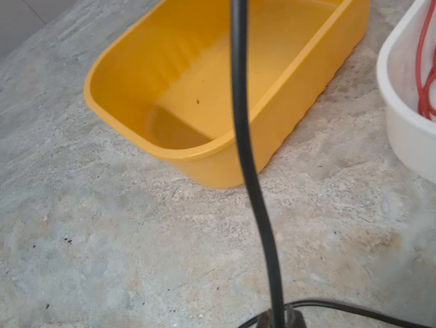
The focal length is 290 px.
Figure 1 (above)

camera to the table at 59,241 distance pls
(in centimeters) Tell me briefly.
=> Somewhere near 27.6 cm.
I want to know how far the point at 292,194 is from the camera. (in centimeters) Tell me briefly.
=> 20.9 cm, roughly.
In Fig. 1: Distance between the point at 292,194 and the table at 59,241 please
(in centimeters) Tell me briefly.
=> Estimated: 19.4 cm.
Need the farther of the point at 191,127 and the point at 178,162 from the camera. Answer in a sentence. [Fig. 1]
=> That's the point at 191,127.
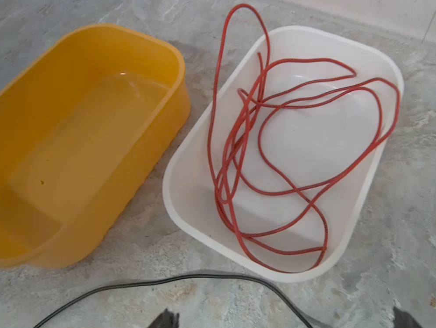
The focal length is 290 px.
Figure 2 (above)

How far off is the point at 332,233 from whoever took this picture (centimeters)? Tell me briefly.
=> Roughly 26.3 cm.
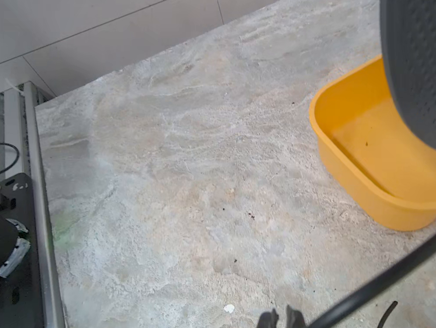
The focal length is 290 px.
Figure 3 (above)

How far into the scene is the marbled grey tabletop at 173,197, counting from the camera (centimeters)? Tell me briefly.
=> Roughly 35.1 cm.
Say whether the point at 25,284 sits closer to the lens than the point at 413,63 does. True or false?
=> false
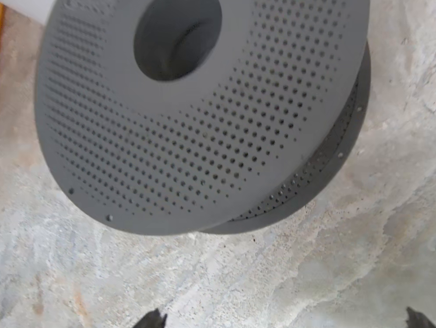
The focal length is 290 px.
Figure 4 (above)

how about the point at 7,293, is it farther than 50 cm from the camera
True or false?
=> false
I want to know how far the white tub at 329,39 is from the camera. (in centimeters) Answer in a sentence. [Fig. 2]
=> It's roughly 30.6 cm from the lens.
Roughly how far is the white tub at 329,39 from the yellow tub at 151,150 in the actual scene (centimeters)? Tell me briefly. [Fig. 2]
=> Best guess: 22.0 cm.
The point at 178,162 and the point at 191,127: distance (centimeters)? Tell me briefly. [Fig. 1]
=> 10.0 cm
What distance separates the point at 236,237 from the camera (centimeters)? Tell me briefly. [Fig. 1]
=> Roughly 21.1 cm.
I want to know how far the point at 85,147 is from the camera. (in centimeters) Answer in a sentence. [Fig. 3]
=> That's 43.9 cm.
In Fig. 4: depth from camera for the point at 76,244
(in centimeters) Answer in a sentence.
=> I'd say 26.3 cm.
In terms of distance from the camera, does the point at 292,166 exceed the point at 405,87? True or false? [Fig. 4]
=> false
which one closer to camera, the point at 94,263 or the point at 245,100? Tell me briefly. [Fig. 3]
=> The point at 94,263, I think.
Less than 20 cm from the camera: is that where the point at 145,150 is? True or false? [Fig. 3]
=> false
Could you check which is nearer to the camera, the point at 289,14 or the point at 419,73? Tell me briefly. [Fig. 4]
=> the point at 289,14
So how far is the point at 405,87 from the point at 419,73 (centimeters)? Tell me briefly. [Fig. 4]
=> About 1.1 cm apart.
